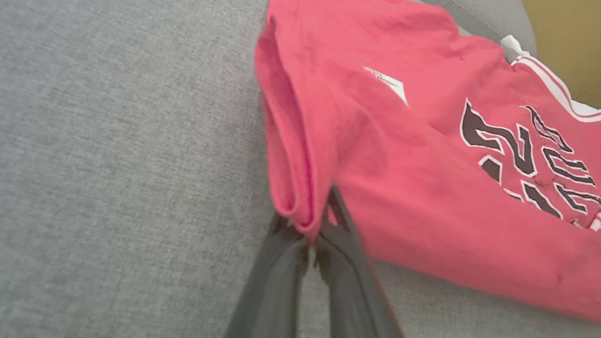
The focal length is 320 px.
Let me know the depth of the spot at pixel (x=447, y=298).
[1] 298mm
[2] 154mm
[2] 154mm
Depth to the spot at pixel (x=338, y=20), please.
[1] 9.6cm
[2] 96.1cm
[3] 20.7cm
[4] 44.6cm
[3] 20.7cm
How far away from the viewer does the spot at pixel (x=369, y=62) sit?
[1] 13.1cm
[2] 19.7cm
[2] 19.7cm
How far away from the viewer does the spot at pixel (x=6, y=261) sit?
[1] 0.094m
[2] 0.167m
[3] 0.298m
[1] 0.094m
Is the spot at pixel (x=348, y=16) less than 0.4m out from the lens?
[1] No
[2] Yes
[2] Yes
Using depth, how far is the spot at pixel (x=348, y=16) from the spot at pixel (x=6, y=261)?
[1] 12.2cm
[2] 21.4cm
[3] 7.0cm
[2] 21.4cm
